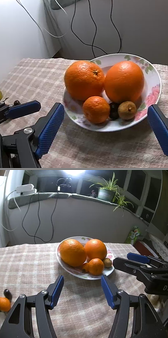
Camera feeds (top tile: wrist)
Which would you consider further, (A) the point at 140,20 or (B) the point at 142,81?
(A) the point at 140,20

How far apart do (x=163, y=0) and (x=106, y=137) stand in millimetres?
489

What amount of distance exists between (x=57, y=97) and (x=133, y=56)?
191 mm

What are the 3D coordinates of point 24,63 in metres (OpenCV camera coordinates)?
(-0.246, -0.076, 0.479)

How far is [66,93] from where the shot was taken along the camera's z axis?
24.0 centimetres

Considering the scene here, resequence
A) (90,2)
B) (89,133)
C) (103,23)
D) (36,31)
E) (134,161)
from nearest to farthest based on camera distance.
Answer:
(134,161), (89,133), (90,2), (103,23), (36,31)

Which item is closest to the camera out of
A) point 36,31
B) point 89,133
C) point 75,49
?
point 89,133

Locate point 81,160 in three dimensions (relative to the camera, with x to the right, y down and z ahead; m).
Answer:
(-0.008, 0.119, 0.171)

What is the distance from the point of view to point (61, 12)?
0.574 m

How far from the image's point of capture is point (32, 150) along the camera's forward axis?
0.068 meters

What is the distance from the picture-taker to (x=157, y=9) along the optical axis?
363 millimetres

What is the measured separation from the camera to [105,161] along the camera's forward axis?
0.159 meters

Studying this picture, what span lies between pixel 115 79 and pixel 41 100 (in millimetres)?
199

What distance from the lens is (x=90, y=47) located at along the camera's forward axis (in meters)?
0.651

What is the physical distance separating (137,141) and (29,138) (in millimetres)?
153

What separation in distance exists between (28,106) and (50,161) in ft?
0.323

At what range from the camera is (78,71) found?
0.672 ft

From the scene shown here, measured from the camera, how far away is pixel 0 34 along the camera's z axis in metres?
0.429

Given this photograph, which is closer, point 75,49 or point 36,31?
point 36,31

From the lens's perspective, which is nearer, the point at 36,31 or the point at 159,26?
the point at 159,26

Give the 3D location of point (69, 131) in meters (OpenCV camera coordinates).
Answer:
(-0.029, 0.086, 0.217)

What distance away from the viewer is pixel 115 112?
18.1 centimetres

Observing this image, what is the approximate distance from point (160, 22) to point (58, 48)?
592 millimetres
